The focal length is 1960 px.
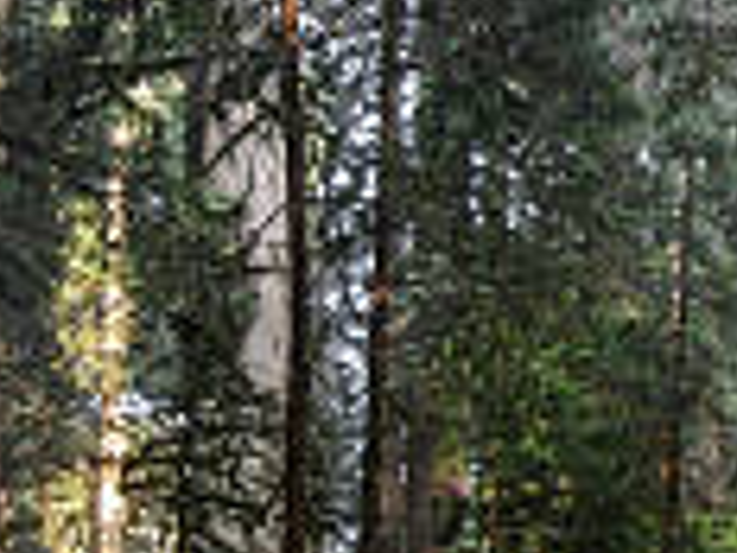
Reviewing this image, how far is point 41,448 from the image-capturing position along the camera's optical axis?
13473mm

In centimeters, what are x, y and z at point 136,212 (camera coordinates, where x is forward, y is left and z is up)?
(1019, 123, 33)

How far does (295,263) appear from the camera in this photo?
8495mm

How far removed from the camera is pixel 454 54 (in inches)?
350

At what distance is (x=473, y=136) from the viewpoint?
30.1 ft

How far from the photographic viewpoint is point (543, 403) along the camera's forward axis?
1047 cm

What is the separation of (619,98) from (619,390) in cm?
164

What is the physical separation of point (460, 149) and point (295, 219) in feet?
4.20

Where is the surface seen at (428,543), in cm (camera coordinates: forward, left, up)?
(1270, -36, -172)

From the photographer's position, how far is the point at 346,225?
10146mm

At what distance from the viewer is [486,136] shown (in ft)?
30.2

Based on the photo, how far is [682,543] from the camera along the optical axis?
1024cm

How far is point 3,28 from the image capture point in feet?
36.2

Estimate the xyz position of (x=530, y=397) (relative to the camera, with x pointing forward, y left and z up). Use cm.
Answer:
(1053, -84, -64)
